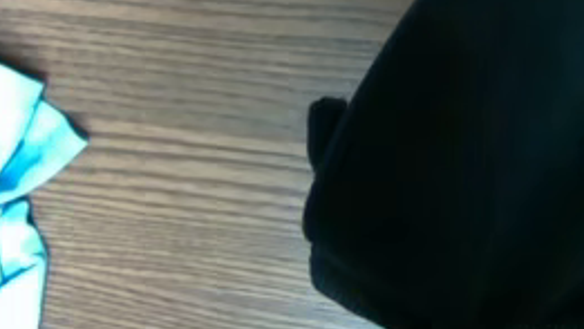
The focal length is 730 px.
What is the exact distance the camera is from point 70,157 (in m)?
0.299

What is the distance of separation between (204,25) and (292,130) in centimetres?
4.8

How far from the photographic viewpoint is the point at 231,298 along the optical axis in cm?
31.1

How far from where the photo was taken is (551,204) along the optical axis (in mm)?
236

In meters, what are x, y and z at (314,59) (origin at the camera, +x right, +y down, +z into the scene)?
(0.009, -0.037, 0.255)

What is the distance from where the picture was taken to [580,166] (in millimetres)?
231

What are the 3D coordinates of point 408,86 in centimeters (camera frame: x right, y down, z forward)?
(3.8, -2.5, 23.3)

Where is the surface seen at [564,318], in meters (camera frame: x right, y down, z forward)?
(0.098, 0.056, 0.251)

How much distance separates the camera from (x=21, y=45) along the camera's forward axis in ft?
0.957

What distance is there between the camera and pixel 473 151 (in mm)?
233

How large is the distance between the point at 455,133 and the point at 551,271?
6.0 centimetres

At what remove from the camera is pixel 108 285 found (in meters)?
0.329

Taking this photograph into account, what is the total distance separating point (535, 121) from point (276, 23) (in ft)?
0.311

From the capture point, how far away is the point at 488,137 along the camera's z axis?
0.233 meters

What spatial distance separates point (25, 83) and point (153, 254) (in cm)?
8.2

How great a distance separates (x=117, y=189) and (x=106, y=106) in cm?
3.5

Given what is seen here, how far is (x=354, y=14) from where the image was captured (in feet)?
0.798

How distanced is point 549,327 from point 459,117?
0.087m
